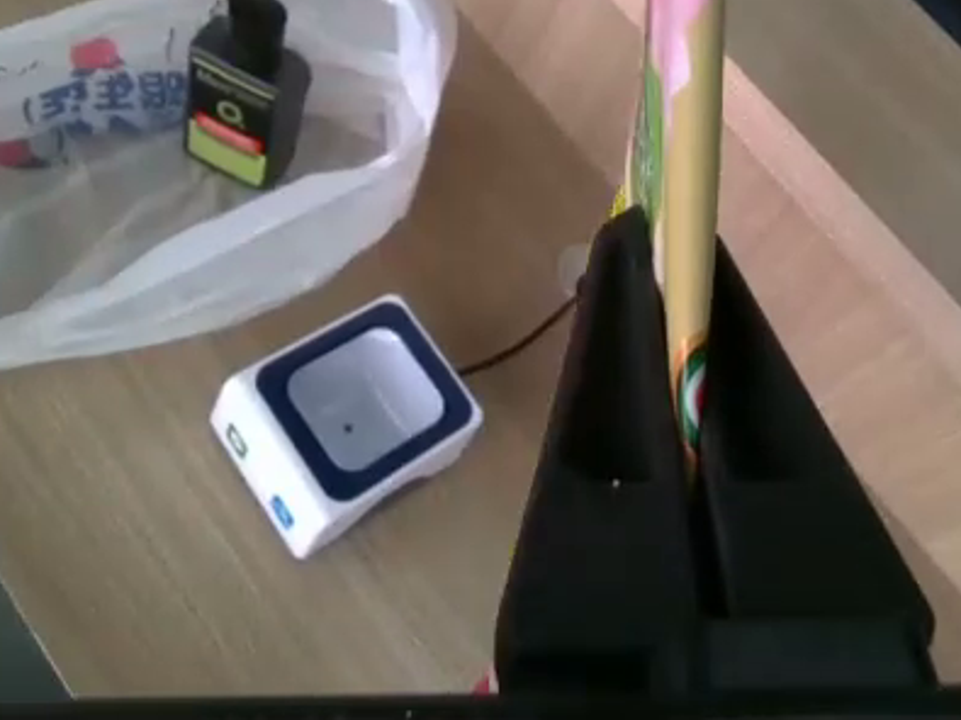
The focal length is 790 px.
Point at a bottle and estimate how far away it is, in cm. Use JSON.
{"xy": [249, 71], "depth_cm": 45.2}
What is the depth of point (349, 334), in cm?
43.5
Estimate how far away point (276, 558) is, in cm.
41.9
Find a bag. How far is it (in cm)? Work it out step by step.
Position in the image: (27, 234)
Endpoints: (97, 0), (162, 341)
Apparent size = √((162 - 97)² + (341 - 0)²) = 347 px
Actual size ≈ 20.0 cm
Depth = focal length · actual size / apparent size = 790 · 20.0 / 347 = 45.5 cm
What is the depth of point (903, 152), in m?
0.325
